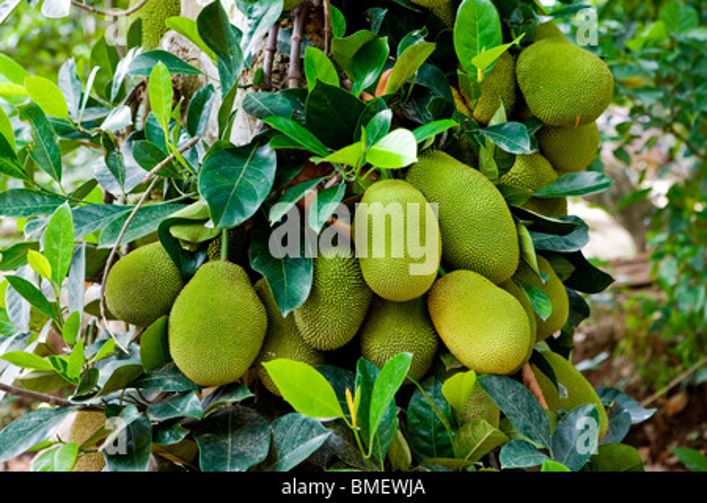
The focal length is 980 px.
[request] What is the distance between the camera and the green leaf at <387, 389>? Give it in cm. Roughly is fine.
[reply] 136 centimetres
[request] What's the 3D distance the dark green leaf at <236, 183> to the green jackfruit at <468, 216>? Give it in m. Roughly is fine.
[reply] 0.36 metres
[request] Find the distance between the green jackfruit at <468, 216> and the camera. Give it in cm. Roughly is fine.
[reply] 152 centimetres
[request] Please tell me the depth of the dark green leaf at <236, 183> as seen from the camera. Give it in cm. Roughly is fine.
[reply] 143 centimetres
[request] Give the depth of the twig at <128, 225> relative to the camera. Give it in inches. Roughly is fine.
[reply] 59 inches
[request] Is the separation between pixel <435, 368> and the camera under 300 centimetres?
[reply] yes
